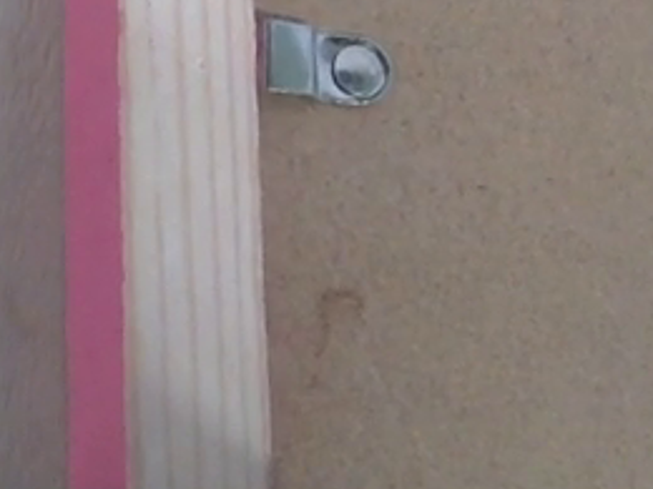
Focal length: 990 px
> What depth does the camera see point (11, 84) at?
The depth is 0.101 m.
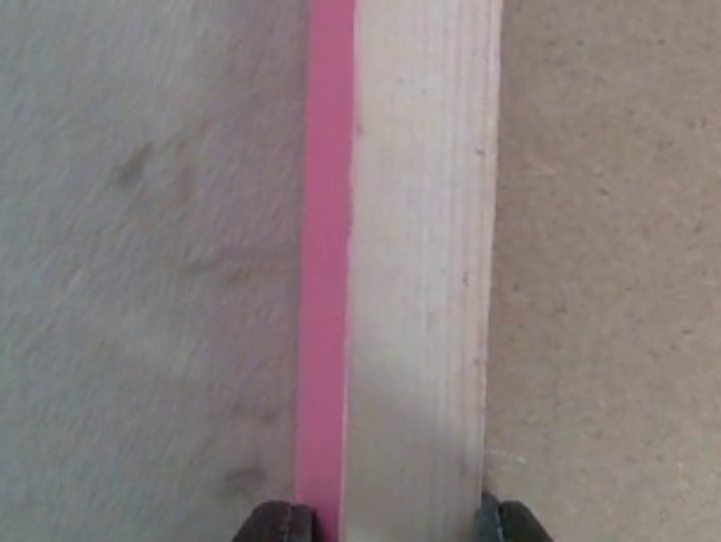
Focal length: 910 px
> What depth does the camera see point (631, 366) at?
The depth is 0.108 m.
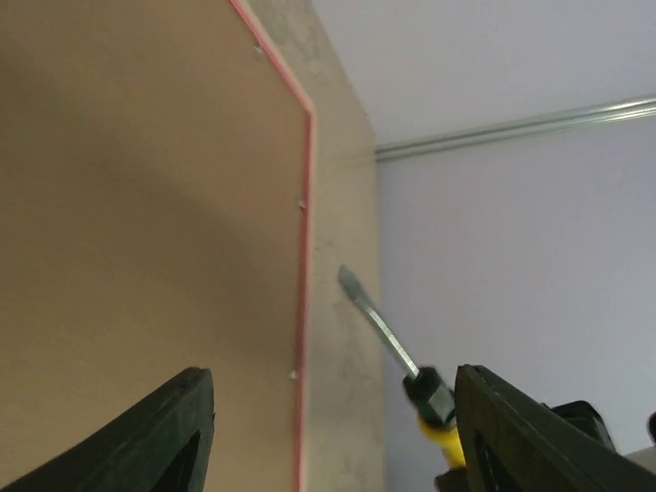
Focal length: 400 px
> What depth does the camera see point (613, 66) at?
The depth is 0.666 m.
